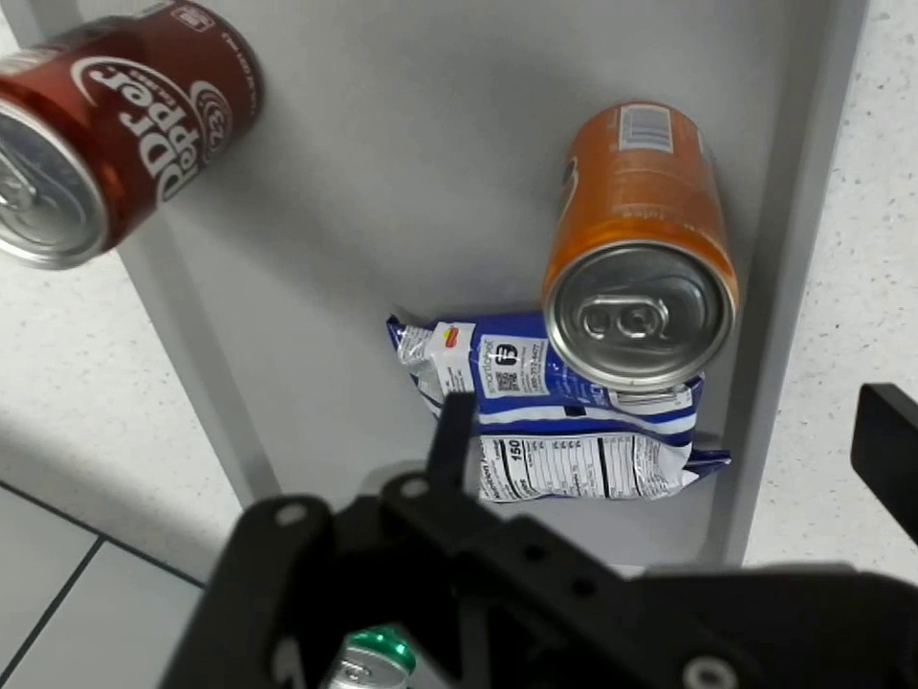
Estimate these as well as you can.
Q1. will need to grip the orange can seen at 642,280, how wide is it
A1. 4.6 cm

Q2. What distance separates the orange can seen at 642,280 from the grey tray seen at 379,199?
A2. 15.5 cm

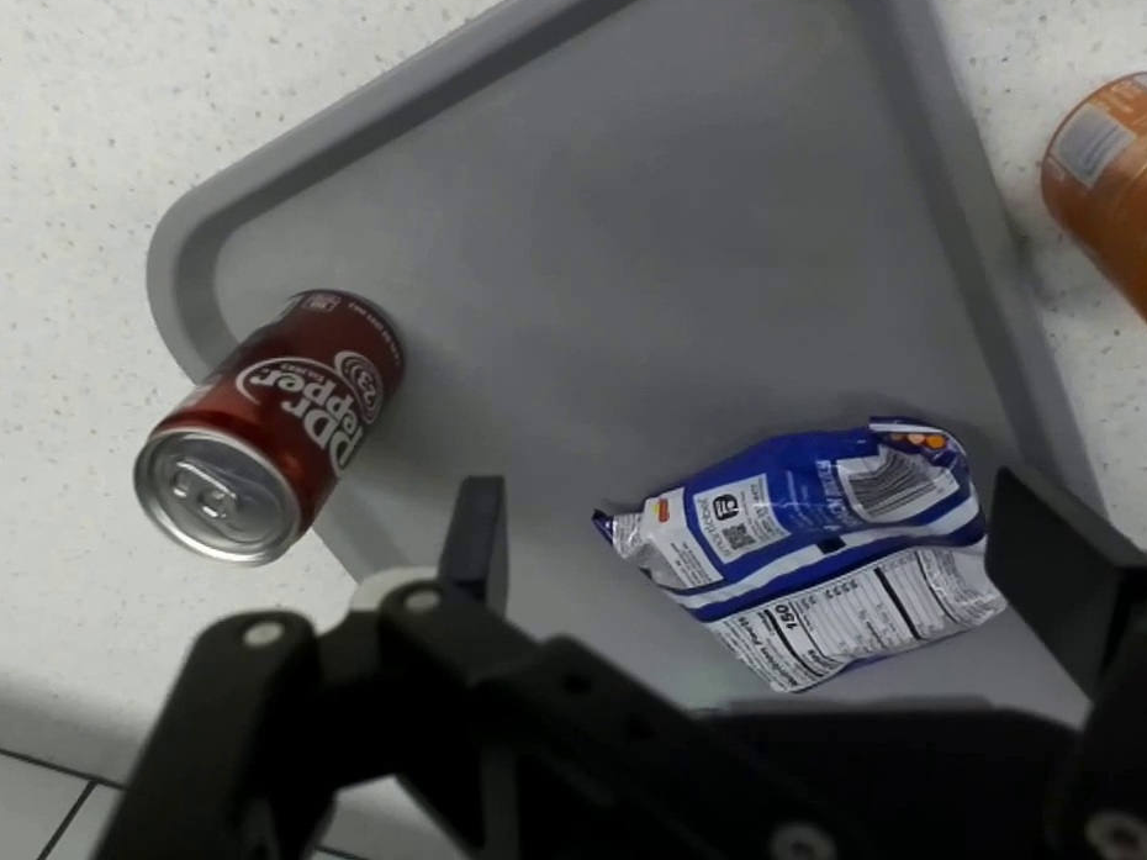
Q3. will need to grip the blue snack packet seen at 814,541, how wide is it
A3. 11.7 cm

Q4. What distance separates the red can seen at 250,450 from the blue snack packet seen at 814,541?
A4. 20.0 cm

